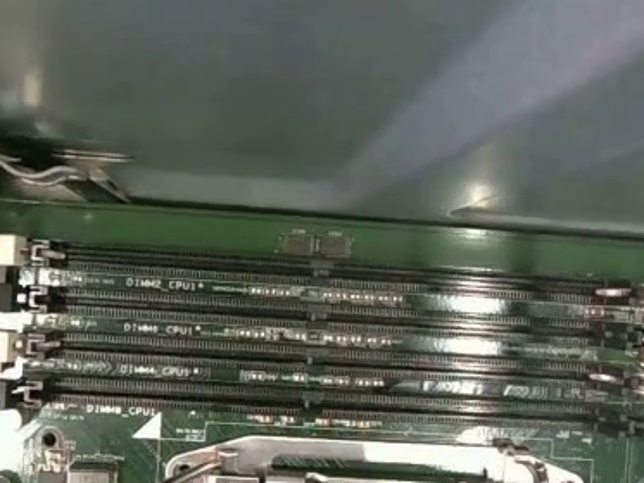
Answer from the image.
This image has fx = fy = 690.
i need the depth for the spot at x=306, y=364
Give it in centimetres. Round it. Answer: About 16 centimetres.
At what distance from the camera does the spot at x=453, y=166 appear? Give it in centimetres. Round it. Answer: About 12 centimetres.
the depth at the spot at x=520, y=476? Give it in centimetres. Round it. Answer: About 17 centimetres.
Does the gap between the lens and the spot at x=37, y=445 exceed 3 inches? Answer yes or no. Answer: Yes.
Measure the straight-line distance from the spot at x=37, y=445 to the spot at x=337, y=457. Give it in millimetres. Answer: About 72 millimetres.
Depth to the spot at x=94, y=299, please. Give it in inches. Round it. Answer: About 6 inches.
